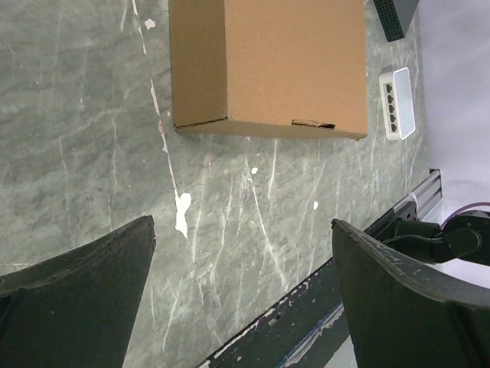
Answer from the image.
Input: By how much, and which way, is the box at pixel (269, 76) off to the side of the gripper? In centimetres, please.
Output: 1.4 centimetres to the right, approximately.
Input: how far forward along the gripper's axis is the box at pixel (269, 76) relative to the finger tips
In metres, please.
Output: 0.115 metres.
